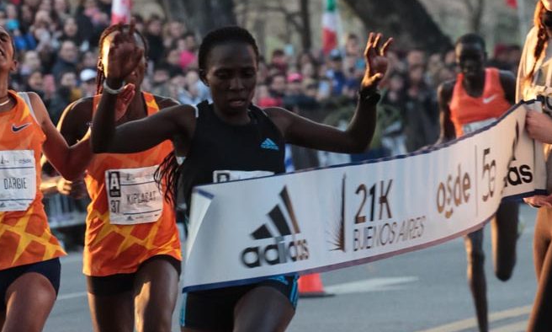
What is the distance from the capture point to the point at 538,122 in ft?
20.5

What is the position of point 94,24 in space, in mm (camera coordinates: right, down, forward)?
(-2531, -1967, 21657)

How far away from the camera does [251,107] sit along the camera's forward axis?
6379 mm

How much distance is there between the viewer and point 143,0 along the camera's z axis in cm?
5264

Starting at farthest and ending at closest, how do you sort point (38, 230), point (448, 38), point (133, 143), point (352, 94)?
point (448, 38) → point (352, 94) → point (38, 230) → point (133, 143)

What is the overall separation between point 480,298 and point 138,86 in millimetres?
3598

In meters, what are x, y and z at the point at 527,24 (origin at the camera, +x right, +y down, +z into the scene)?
(7.25, -4.07, 45.01)

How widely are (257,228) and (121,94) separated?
97 centimetres

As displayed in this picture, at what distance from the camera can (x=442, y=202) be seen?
6.41 metres

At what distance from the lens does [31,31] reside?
19943mm

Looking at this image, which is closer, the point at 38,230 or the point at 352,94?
the point at 38,230

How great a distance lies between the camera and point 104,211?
786cm

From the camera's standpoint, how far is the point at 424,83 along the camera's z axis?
25.6 meters

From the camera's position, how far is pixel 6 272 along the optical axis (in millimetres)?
6988

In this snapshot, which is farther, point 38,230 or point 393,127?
point 393,127

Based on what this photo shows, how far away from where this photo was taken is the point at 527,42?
21.2 ft

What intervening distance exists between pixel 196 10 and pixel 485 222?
24893 millimetres

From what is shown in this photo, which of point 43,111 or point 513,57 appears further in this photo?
point 513,57

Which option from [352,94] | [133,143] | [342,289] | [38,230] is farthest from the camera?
[352,94]

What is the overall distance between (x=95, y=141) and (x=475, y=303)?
514cm

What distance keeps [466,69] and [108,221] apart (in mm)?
4013

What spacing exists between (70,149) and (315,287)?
22.9 feet

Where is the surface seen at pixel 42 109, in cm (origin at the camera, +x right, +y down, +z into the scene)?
(-111, -27, 739)
